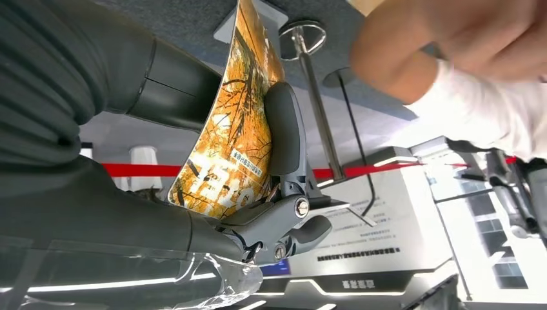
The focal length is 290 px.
Query: From this vantage point, how far off is the surface at (520, 113) in cm?
Result: 61.2 centimetres
Query: Between the surface at (546, 103) and the surface at (269, 12), how much farther out is the latter in cm?
Result: 97.0 centimetres
Query: Distance of the surface at (520, 92) from the lens in cm?
Result: 60.5 centimetres
Query: How much distance lies between the surface at (520, 92) and the surface at (520, 113), point to point in cm?
Result: 4.4 centimetres
